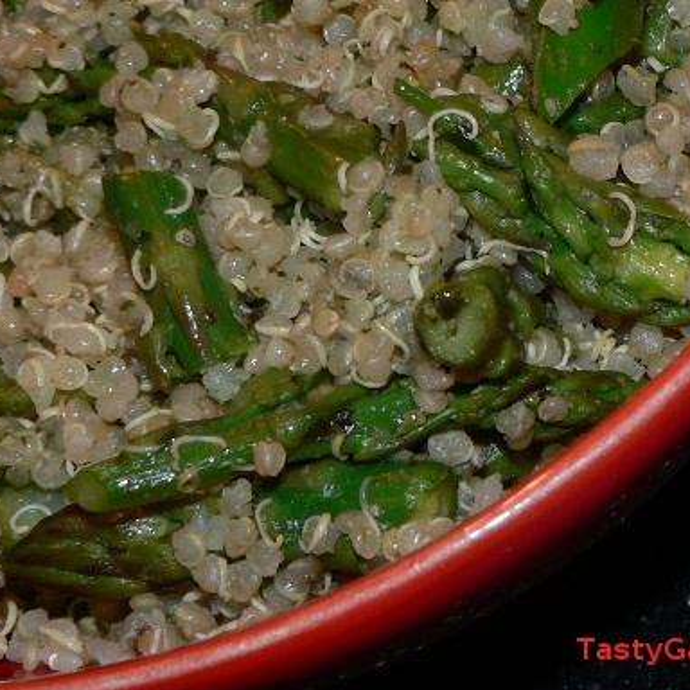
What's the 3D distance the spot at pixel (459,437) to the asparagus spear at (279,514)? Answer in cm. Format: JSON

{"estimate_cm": 1.7}

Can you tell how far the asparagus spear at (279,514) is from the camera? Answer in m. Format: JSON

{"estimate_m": 0.169}

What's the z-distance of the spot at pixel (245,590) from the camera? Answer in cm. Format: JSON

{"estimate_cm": 16.6}

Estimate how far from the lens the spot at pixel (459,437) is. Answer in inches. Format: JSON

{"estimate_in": 6.6}

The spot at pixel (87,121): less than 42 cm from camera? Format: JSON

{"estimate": true}

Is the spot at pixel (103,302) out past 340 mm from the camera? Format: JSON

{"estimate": false}

